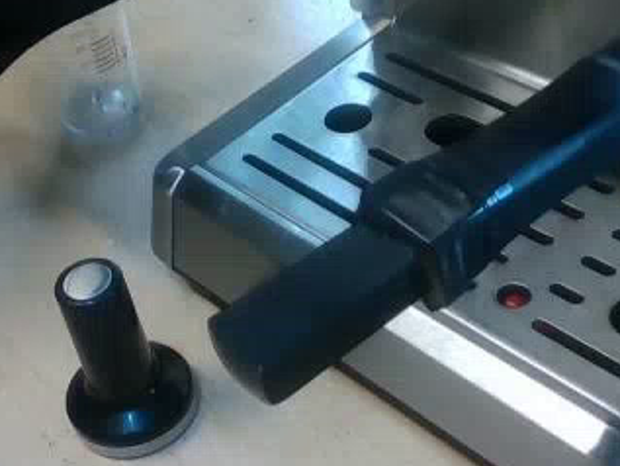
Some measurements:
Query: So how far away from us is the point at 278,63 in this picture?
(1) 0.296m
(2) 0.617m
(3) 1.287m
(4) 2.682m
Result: 2
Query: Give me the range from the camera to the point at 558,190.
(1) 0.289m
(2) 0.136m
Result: 1
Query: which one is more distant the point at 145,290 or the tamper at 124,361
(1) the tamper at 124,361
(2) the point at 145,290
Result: 2
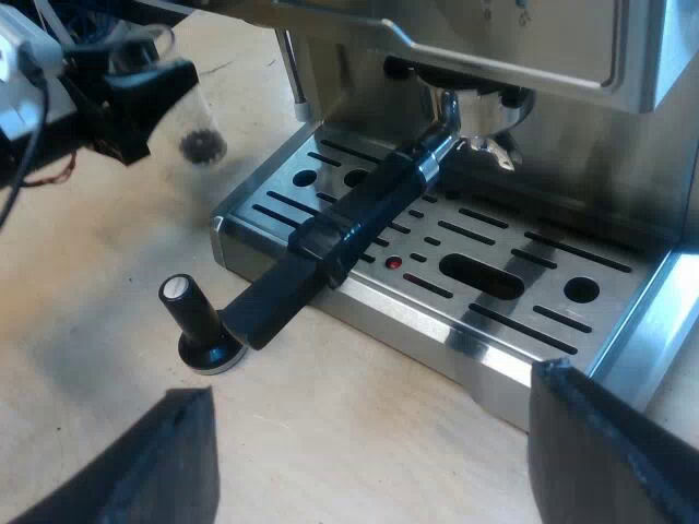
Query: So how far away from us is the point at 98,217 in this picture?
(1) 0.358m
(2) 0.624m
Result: 2
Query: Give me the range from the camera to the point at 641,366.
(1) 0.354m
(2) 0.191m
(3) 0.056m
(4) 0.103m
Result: 1
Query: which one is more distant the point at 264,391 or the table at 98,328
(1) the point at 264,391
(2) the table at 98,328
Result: 2
